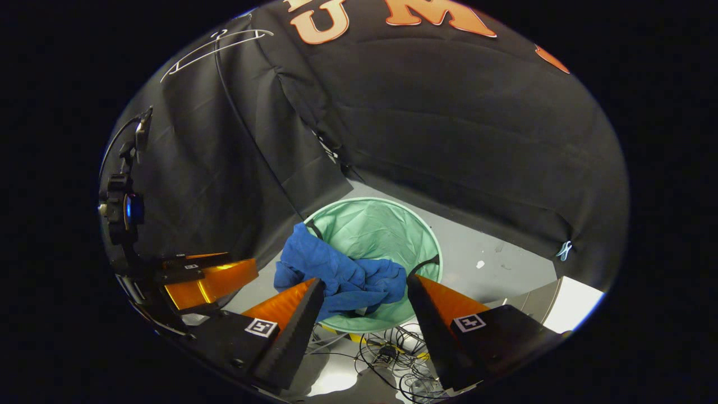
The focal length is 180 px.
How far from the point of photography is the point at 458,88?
377mm

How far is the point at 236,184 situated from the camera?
748mm

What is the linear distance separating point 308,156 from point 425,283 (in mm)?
862

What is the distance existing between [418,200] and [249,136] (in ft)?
2.914

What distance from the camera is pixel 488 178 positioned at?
0.524 meters

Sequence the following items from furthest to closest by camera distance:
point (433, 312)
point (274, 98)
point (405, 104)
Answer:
1. point (274, 98)
2. point (405, 104)
3. point (433, 312)

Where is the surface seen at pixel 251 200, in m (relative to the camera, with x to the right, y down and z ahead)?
(-0.582, -0.038, 0.830)

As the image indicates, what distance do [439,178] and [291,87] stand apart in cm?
86.9

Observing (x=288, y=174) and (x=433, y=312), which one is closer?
(x=433, y=312)

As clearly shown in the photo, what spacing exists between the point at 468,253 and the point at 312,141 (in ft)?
3.058

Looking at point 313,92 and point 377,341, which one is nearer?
point 377,341

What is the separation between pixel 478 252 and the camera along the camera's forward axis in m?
0.622

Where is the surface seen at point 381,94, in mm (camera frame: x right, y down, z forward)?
(77, -472, 543)

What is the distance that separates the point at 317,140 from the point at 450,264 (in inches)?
34.94

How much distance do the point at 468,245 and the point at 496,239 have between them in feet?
0.520

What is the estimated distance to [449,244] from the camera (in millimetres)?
683

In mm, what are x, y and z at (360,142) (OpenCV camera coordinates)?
(-1, -339, 788)

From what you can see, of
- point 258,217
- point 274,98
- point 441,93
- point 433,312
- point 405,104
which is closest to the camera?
point 433,312

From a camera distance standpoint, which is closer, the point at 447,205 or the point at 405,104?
the point at 405,104

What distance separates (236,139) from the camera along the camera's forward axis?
64.5 centimetres

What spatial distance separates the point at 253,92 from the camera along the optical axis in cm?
57.9

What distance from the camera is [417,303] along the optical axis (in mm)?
120

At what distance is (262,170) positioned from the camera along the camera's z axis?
799 millimetres
